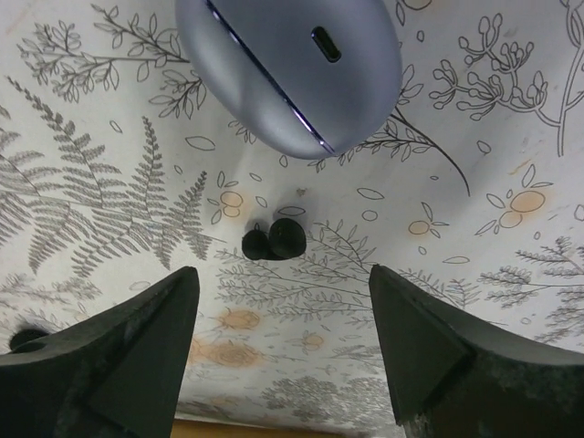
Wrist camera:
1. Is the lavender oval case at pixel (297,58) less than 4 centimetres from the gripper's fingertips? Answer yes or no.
no
